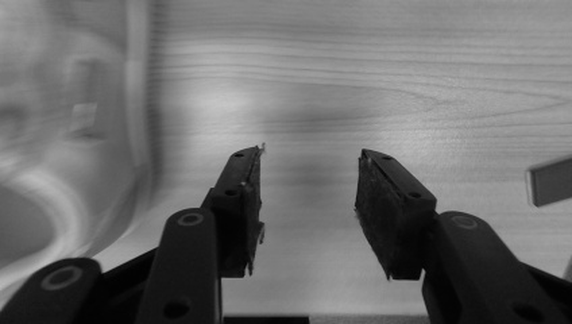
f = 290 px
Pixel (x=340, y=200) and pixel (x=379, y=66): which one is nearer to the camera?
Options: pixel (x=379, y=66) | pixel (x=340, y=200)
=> pixel (x=379, y=66)
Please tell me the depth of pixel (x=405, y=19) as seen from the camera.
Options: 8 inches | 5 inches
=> 5 inches
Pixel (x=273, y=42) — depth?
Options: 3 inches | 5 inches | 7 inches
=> 5 inches
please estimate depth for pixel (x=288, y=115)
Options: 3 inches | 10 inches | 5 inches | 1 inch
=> 5 inches
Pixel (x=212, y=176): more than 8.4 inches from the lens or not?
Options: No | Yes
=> No
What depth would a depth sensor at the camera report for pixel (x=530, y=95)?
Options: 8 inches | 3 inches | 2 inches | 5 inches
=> 5 inches
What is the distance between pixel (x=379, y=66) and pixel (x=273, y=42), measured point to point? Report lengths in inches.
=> 2 inches
